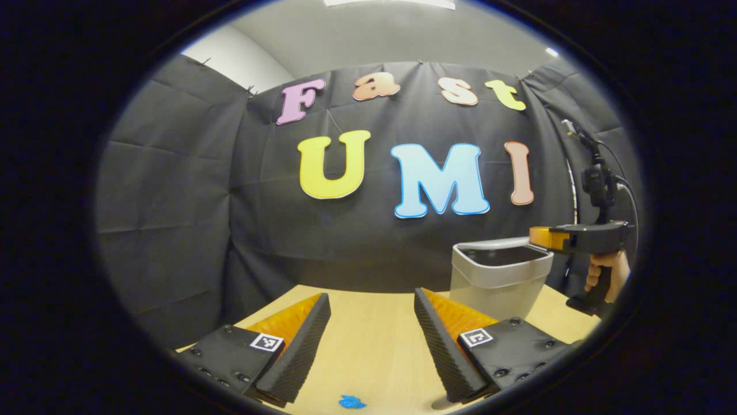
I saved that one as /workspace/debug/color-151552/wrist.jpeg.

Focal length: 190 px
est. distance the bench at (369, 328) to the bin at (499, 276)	0.430 meters
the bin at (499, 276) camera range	0.263 meters
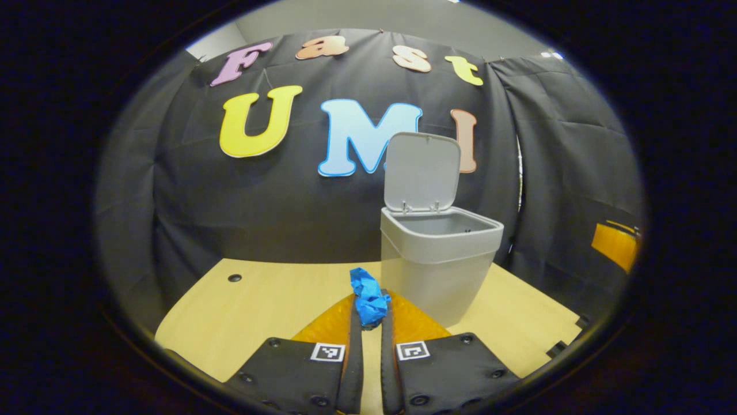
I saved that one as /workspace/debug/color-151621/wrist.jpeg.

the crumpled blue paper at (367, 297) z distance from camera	0.114 meters
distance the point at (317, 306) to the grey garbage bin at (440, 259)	0.377 meters
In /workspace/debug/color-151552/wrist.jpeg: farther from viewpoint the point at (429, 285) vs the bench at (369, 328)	The point at (429, 285)
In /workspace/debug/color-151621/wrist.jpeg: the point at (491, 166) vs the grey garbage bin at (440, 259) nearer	The grey garbage bin at (440, 259)
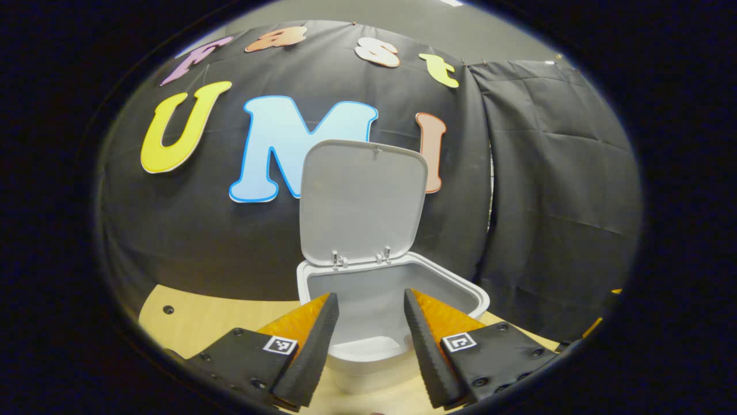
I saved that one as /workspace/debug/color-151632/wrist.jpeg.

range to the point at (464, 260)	0.771 meters
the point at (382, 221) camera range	0.300 meters
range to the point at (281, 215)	0.455 meters
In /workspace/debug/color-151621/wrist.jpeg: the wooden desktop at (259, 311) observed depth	0.377 meters
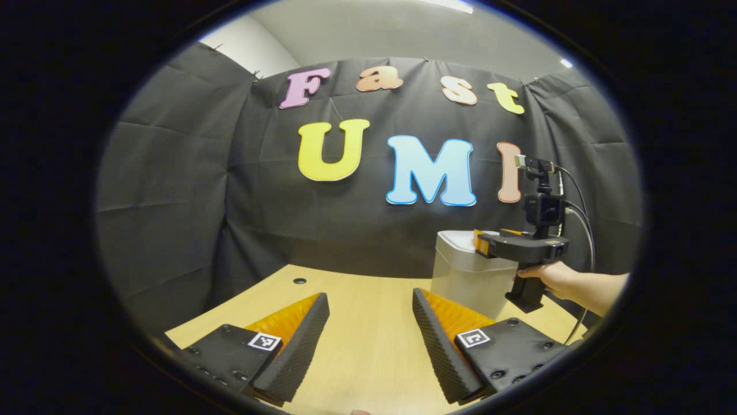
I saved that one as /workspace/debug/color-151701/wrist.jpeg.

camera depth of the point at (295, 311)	0.106 meters
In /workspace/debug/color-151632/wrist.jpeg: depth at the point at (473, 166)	0.708 meters
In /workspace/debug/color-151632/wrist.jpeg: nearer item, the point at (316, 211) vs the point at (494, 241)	The point at (316, 211)
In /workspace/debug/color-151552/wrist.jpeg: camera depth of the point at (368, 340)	0.414 meters
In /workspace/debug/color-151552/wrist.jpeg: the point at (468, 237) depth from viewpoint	0.660 meters
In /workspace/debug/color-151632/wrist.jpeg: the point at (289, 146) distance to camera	0.409 meters
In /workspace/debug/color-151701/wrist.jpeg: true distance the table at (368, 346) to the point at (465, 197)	0.707 meters
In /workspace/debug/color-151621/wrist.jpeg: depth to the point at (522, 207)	0.737 meters
